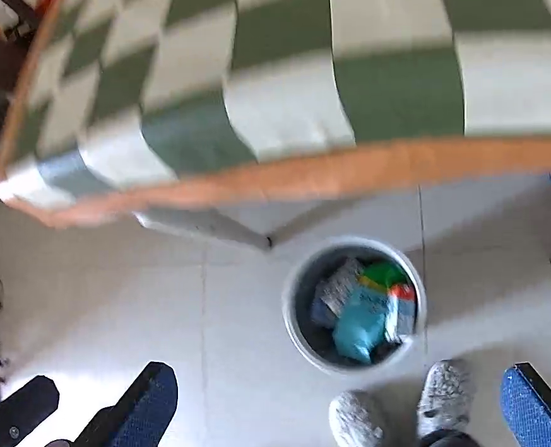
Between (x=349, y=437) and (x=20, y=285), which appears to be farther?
(x=20, y=285)

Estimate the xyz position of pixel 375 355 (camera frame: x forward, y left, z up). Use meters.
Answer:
(0.656, -0.177, -0.239)

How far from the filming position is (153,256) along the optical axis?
46.09 inches

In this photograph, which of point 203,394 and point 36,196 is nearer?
point 36,196

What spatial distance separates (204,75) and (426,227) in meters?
0.742

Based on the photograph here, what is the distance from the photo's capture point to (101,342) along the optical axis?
1196 mm

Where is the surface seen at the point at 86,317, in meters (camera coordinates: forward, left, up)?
(1.245, 0.689, -0.315)

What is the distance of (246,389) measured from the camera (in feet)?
3.161

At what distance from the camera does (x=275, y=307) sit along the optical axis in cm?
98.1

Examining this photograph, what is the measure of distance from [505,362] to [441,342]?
0.541 ft

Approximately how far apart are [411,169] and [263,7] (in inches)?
6.81

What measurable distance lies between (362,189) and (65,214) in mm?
347

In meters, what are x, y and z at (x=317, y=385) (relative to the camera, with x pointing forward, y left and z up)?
(0.894, -0.096, -0.399)

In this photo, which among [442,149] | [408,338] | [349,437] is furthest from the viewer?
[349,437]

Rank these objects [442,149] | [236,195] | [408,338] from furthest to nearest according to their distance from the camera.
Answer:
1. [408,338]
2. [236,195]
3. [442,149]

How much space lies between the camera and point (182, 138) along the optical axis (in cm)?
28.6

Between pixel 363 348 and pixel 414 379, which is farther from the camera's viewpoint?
pixel 414 379

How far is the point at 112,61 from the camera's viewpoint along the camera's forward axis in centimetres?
33.3

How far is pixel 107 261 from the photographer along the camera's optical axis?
1.247 meters

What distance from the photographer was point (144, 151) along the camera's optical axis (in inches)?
11.94

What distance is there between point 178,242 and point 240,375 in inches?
16.91

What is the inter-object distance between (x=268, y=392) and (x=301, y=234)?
1.379ft

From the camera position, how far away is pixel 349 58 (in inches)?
9.01
